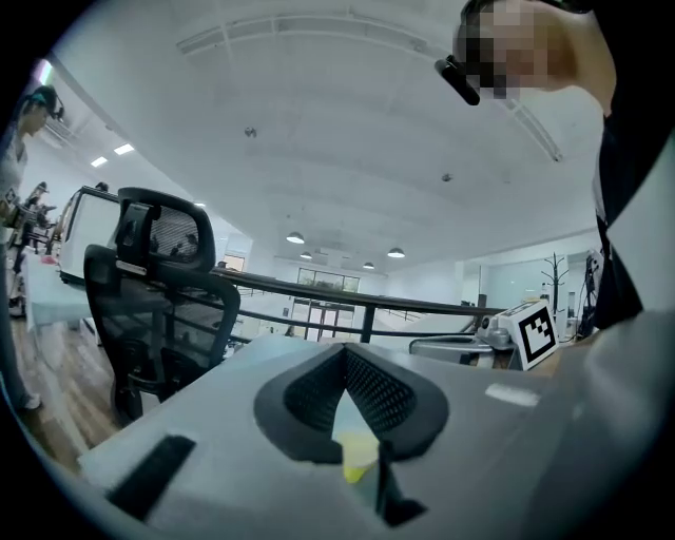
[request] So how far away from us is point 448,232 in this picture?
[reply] Its depth is about 4185 mm.
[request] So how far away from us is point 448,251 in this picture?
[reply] Its depth is about 4158 mm.
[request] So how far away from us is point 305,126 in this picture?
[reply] Its depth is about 2216 mm.
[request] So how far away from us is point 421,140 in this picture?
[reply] Its depth is about 2150 mm.
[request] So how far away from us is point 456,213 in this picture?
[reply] Its depth is about 3885 mm.
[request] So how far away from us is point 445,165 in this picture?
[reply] Its depth is about 2497 mm.
